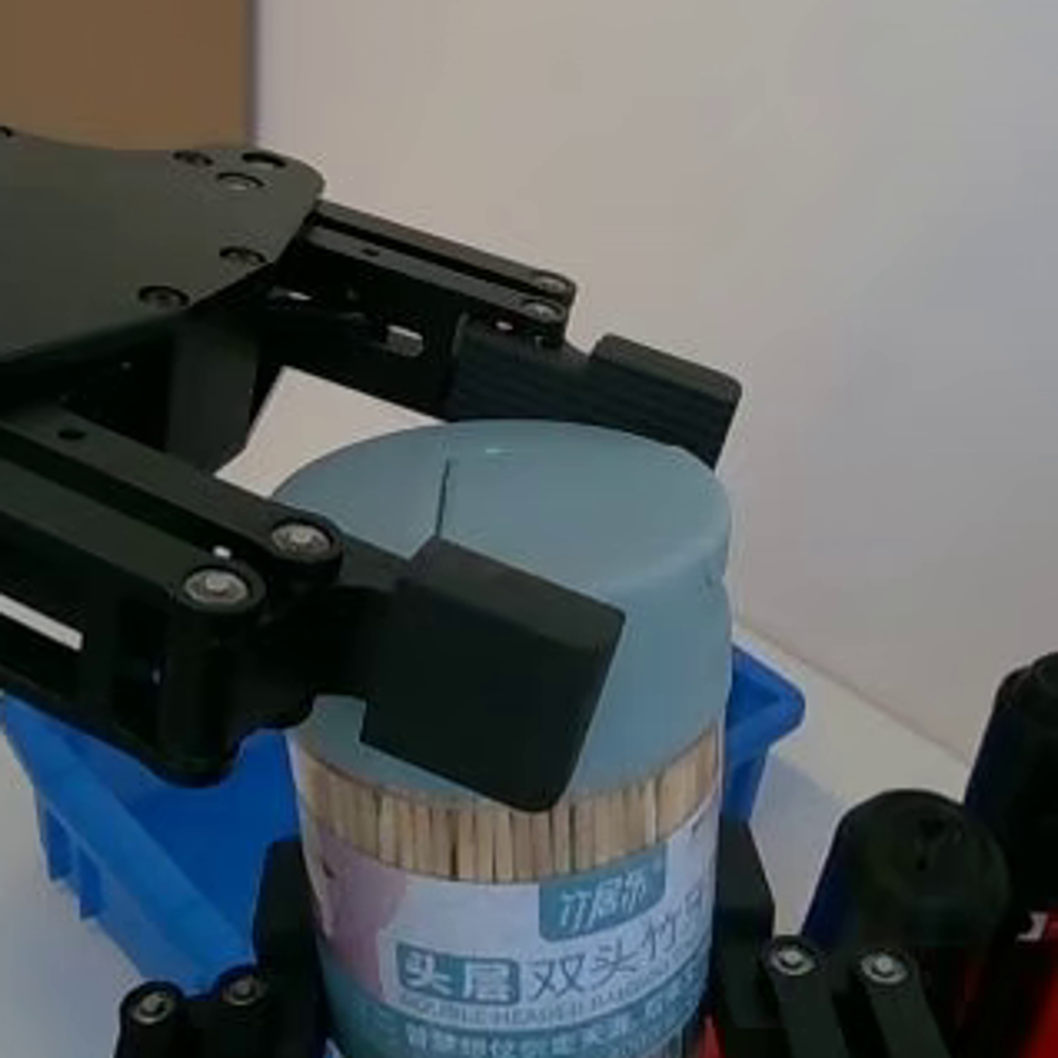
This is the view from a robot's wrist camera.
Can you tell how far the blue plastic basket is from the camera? 0.38 m
